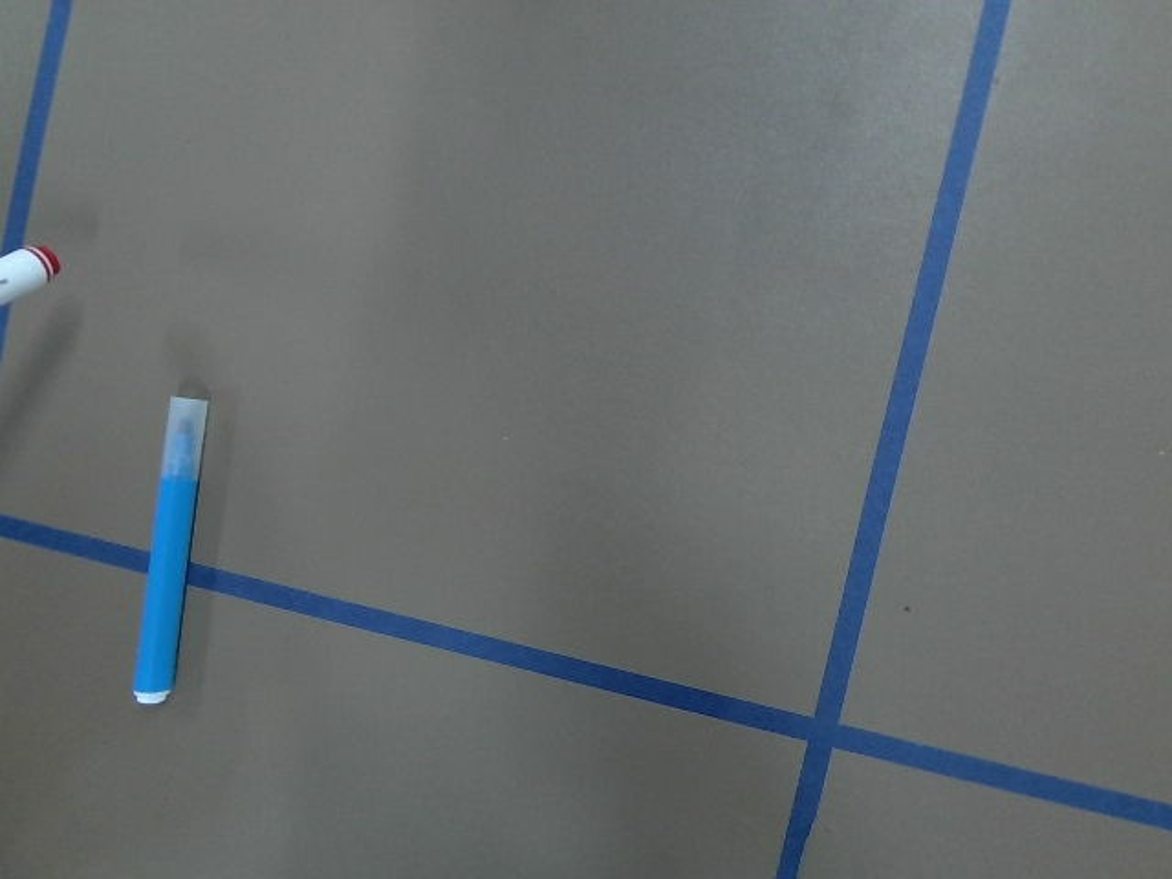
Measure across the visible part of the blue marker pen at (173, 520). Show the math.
True size ≈ 13.2 cm
Edges: (152, 701), (188, 398)
Size in the image = sqrt((188 - 152)^2 + (701 - 398)^2) = 305 px
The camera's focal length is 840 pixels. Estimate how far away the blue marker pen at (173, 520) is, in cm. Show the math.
Distance from the camera = focal length * true size / size in the image = 840 * 13.2 / 305 = 36.4 cm
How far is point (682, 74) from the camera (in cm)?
35.3
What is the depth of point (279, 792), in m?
0.367
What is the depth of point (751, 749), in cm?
34.7
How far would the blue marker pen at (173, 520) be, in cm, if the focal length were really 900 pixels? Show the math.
Distance from the camera = focal length * true size / size in the image = 900 * 13.2 / 305 = 39.0 cm
